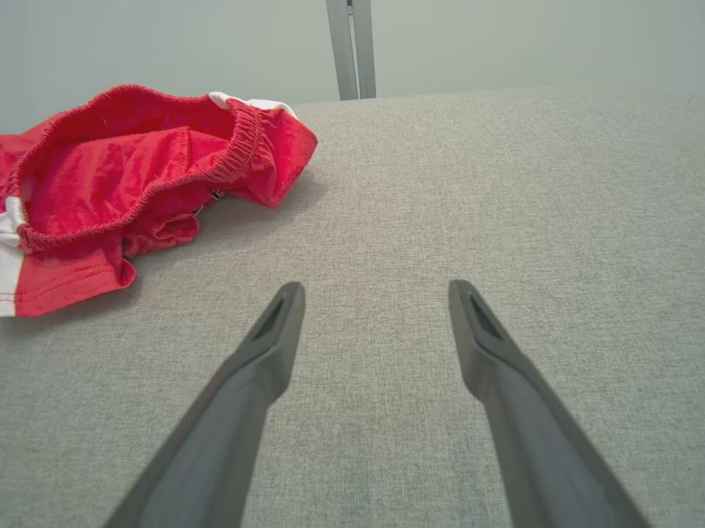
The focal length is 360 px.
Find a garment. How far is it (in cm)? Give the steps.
Position in the image: (74, 195)
Endpoints: (105, 92), (147, 251)
Span in the image = √((147 − 105)² + (251 − 92)²) = 164 px
True span ≈ 11.7 cm
Depth = focal length × true span ÷ span in the image = 360 × 11.7 ÷ 164 = 25.7 cm
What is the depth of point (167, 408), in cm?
19.6
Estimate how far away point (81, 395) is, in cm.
20.5
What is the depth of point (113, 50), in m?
0.683
